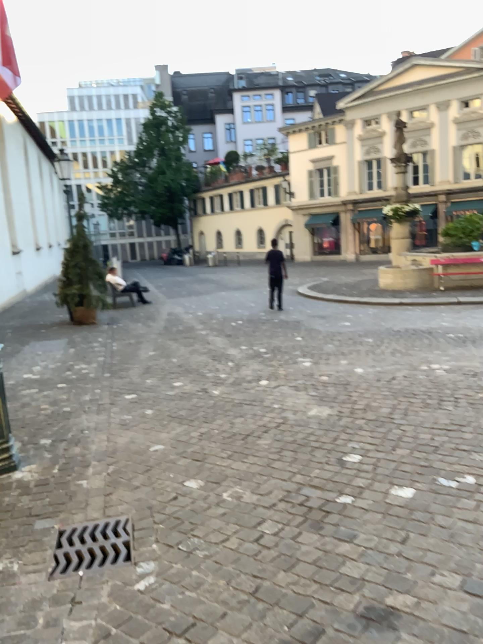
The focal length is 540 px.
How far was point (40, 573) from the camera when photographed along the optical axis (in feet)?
7.86

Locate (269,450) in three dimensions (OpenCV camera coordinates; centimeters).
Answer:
(20, 94, 373)

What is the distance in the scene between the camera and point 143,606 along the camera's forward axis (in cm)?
209

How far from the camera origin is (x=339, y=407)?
458 cm

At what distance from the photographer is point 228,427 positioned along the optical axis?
427 cm

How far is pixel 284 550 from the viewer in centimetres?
244

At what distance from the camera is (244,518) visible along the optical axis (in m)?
2.77

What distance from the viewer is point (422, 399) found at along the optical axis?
15.1 feet

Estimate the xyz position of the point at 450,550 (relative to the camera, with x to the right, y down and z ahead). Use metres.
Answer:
(0.91, 1.03, 2.35)

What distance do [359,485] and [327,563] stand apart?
82cm

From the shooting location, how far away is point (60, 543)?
2.65m

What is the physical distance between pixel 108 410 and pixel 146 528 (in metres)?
2.37

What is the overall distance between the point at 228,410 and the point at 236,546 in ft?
7.38

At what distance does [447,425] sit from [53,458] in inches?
113

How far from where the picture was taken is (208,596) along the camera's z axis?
2.14m

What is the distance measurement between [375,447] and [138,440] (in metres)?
1.76

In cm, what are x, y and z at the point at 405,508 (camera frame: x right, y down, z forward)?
(84, 99, 276)
